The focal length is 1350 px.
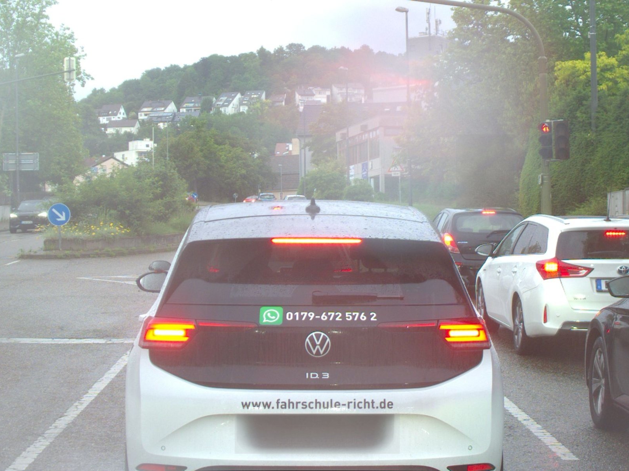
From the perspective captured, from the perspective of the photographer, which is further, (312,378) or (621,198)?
(621,198)

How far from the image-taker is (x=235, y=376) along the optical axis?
19.0 ft

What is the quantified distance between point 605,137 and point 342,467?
27.0 m

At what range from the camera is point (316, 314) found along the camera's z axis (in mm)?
5814

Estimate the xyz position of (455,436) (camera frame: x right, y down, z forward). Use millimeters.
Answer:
(605, 860, 5805)

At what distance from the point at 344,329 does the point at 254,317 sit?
0.39 metres

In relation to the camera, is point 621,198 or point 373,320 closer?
point 373,320

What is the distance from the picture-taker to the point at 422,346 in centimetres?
574

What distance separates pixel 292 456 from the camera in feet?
18.8

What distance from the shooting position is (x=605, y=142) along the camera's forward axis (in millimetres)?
31692

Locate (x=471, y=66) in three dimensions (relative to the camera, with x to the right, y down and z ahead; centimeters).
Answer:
(674, -719, 5772)

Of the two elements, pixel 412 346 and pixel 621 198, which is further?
pixel 621 198

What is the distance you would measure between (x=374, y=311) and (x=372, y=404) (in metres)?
0.39

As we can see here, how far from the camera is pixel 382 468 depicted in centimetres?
571

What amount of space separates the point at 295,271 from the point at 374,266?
0.34m

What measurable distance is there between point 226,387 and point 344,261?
29.0 inches

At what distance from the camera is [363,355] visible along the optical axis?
5.76 meters

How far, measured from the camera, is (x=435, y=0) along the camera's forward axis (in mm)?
29385

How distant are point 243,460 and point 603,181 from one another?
26.6 metres

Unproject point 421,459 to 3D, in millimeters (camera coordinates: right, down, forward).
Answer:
(457, 951, 5748)

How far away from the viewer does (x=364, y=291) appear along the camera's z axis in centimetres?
577
